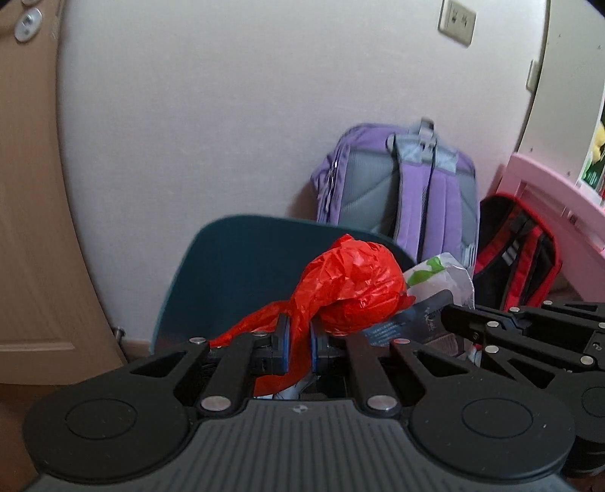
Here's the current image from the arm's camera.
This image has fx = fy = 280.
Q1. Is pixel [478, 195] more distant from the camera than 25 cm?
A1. Yes.

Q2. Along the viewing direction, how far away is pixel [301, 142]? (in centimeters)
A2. 46.9 cm.

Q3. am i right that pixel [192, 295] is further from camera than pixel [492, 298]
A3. No.

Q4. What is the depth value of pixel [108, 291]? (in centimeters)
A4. 60.0 cm.

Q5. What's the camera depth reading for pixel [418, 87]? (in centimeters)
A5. 42.3 cm.

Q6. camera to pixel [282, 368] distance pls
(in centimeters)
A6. 9.4 cm.

